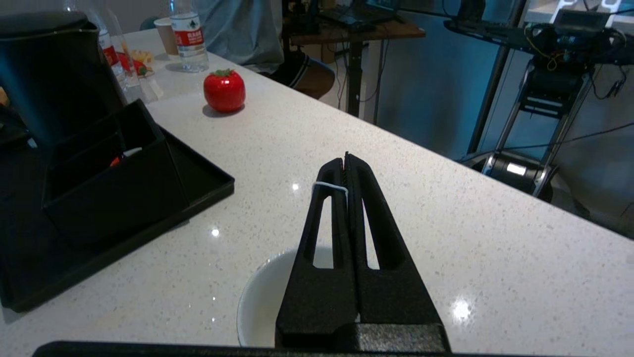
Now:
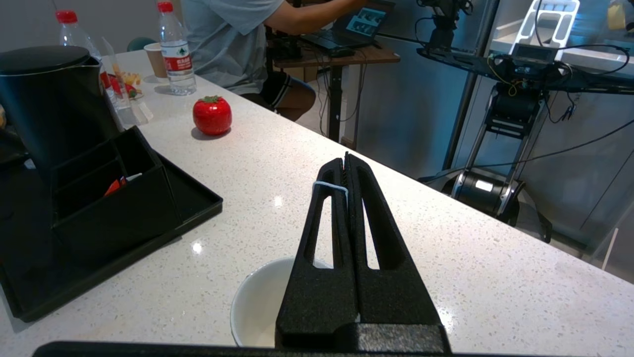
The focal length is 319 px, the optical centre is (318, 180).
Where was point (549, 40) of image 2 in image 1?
[597, 6]
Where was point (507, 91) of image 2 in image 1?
[545, 65]
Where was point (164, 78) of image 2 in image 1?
[176, 55]
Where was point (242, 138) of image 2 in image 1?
[257, 115]
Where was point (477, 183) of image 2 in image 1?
[509, 167]
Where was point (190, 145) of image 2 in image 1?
[201, 123]
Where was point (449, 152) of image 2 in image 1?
[476, 135]
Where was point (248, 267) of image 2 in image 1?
[262, 255]
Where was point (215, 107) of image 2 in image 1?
[227, 81]
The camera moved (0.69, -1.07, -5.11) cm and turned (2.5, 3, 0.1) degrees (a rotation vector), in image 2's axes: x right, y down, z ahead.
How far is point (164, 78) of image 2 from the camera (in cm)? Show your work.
Same point in image 1: (176, 55)
Lens distortion: small
Without the rotation = (176, 55) rotated by (-2.5, -3, -0.1) degrees = (158, 68)
Parallax in y = 68 - 78 = -10 px
Pixels from centre = 68 - 180 = -112 px
Depth = (focal length · move down - pixels from centre · move ahead) / parallax = (319 · (-1.07) - (-112) · (-5.11)) / (-10) = (-341.33 - 572.32) / (-10) = -913.65 / (-10) = 91.4 cm
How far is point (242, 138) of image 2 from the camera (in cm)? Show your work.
Same point in image 1: (257, 115)
Lens distortion: small
Without the rotation = (257, 115) rotated by (-2.5, -3, -0.1) degrees = (240, 129)
Parallax in y = 129 - 138 = -9 px, too small to triangulate
Estimated depth ≈ 63.3 cm
